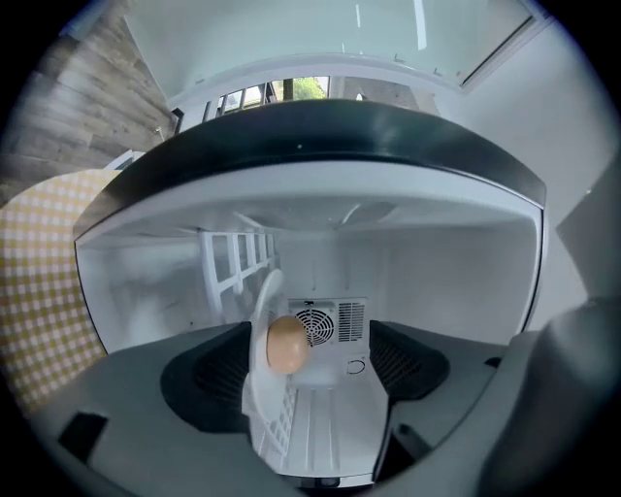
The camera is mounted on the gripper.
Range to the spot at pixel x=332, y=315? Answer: Looks like 25.0 cm.
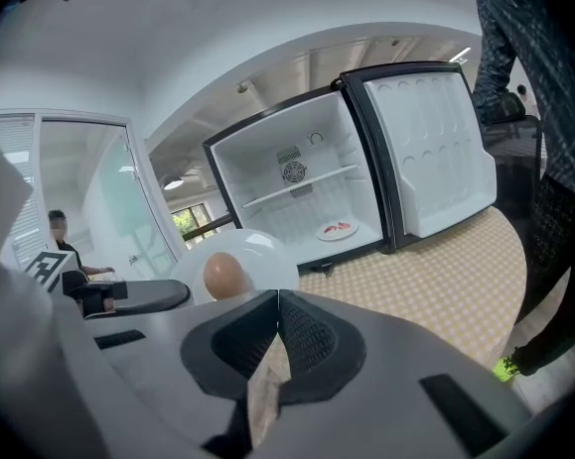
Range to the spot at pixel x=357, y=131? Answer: Looks like 31.0 cm.
